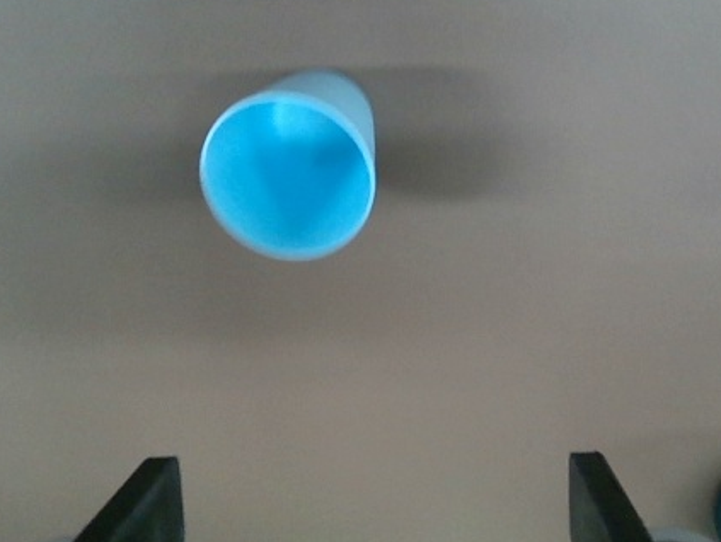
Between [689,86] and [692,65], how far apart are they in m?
0.011

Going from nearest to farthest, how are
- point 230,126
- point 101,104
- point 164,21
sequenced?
point 230,126 → point 164,21 → point 101,104

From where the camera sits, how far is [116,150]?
0.387m

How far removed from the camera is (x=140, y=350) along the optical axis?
46.1cm

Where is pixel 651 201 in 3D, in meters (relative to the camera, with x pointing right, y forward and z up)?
(0.165, 0.357, 0.039)

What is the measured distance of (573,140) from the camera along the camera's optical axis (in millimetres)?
346

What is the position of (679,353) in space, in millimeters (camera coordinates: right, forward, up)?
(203, 407, -53)

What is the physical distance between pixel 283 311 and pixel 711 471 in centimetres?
31.9

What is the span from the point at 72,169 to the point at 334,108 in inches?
7.64

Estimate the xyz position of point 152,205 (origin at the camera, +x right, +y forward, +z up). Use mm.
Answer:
(-123, 403, 40)

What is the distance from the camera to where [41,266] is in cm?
43.7

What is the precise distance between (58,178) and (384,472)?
295mm

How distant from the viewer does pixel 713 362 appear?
0.406 meters

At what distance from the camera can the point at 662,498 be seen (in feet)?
1.552

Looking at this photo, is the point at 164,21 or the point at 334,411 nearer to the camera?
the point at 164,21

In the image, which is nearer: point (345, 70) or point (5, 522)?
point (345, 70)

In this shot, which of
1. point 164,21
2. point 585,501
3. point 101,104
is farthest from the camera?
point 101,104

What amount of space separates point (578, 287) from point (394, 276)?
0.112 metres

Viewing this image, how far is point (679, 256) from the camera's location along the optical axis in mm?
372

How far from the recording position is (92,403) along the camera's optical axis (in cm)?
49.2

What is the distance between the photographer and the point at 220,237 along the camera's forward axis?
1.339 feet

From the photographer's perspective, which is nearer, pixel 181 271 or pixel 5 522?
pixel 181 271

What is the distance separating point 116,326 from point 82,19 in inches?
7.79
